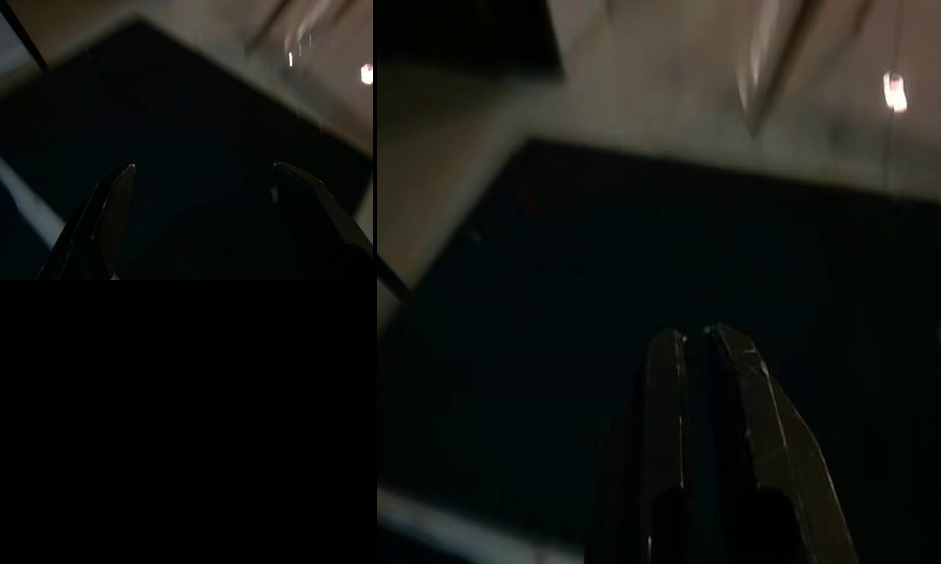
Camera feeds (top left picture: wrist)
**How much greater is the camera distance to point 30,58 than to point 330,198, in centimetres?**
83.5

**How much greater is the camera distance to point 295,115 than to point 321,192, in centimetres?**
85.6

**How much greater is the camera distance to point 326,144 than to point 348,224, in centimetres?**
80.4

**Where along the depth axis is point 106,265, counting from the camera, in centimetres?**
7.5

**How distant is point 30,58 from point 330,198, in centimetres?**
110.6

